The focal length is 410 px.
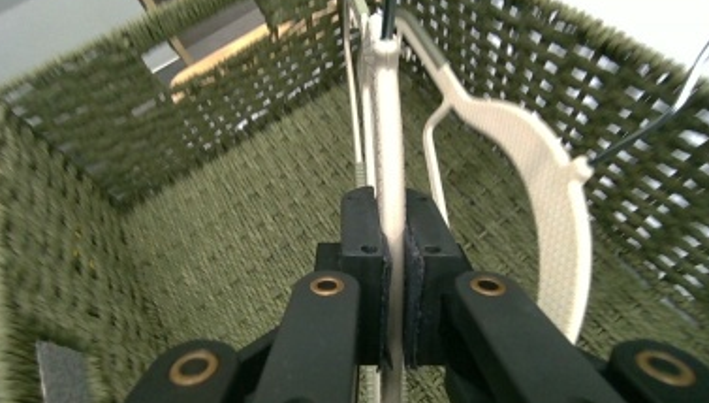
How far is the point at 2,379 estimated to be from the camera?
0.424 ft

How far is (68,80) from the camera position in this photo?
0.773 feet

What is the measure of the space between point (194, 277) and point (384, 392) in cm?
21.6

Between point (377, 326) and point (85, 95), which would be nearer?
point (377, 326)

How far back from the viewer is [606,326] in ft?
0.701

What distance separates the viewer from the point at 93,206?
266mm

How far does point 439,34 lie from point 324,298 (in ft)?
0.768

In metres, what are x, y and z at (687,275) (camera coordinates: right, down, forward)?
(0.161, 0.036, 0.201)

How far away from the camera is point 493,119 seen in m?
0.179

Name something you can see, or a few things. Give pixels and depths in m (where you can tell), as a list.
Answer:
- curved cream hanger shoulder (546, 189)
- bar (393, 132): 0.091 m

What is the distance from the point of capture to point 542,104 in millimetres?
215

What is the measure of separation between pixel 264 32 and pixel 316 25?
0.131 ft

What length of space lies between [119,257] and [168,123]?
0.319 feet

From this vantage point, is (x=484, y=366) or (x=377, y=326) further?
(x=377, y=326)

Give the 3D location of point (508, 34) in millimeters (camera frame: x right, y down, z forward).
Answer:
(77, -83, 205)

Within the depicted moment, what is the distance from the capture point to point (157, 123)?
281 mm

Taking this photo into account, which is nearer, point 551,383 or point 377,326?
point 551,383

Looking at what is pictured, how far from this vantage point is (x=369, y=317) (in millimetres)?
83
